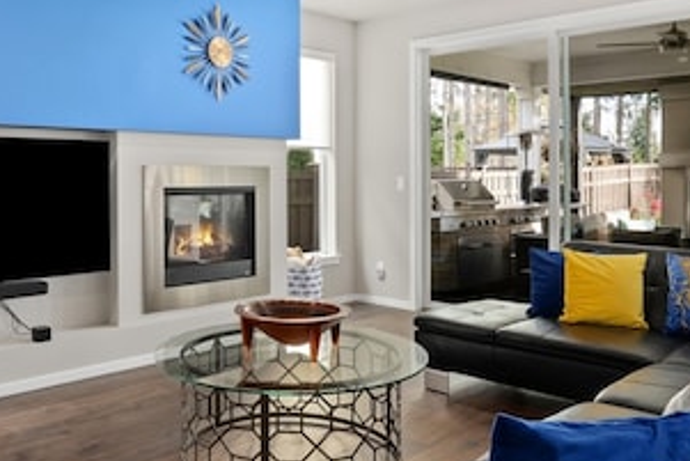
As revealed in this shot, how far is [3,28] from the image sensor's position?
3663 mm

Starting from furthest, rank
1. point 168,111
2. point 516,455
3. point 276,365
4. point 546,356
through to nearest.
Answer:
point 168,111
point 546,356
point 276,365
point 516,455

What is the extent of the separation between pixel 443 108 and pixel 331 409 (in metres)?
3.62

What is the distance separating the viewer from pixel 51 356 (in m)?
4.04

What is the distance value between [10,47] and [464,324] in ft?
9.58

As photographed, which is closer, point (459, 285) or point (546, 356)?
point (546, 356)

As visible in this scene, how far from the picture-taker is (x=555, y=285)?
13.8 ft

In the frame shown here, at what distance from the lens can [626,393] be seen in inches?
115

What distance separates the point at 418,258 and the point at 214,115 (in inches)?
98.1

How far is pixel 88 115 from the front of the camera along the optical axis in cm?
412

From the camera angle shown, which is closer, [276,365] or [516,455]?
[516,455]

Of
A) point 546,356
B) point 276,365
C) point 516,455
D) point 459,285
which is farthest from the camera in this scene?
point 459,285

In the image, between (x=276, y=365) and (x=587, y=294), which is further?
(x=587, y=294)

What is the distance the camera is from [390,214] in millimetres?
6639

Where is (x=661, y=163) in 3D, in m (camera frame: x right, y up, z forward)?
(2.16, 0.49, 5.30)

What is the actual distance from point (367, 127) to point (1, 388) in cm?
405

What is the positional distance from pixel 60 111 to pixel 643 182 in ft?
13.3

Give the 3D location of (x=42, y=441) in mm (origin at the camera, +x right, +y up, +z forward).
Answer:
(-1405, -968, 3245)

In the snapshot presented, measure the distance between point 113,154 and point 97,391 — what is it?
1.42 meters

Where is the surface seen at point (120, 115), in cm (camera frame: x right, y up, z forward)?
(-141, 72, 428)

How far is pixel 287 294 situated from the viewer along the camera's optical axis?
5.66 m

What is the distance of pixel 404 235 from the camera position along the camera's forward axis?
657cm

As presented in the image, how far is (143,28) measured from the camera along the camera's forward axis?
14.3ft
